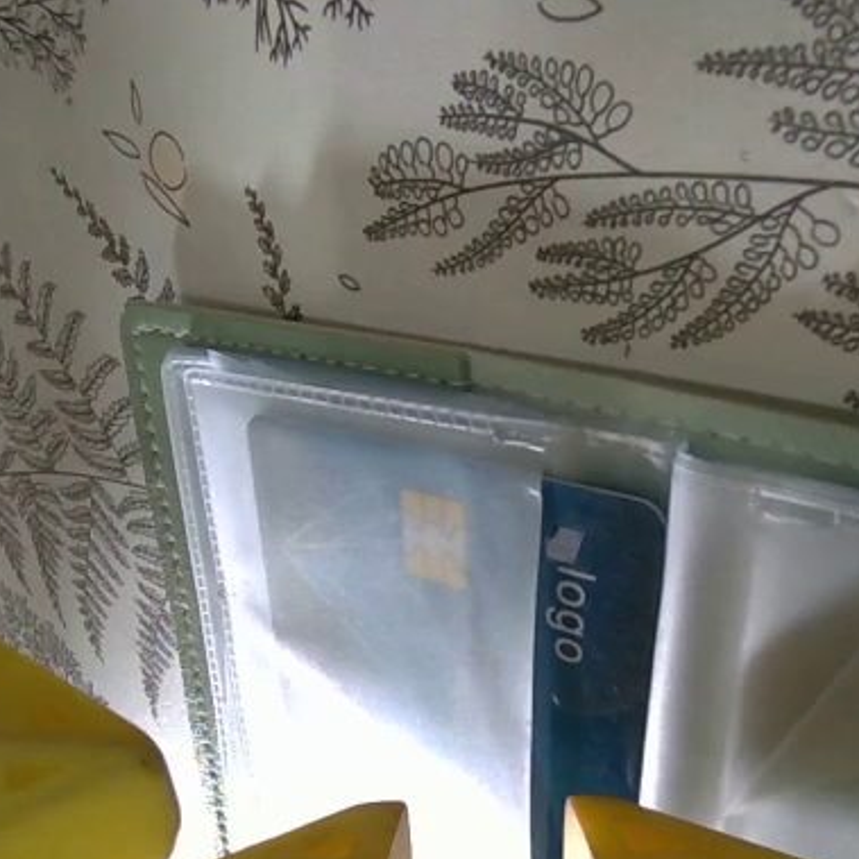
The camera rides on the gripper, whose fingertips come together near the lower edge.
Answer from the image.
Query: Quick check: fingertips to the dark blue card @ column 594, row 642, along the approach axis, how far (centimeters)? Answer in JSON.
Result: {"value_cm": 1}
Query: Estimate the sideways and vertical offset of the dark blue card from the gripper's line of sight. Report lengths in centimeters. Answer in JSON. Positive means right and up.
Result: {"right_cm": 1, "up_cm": 2}
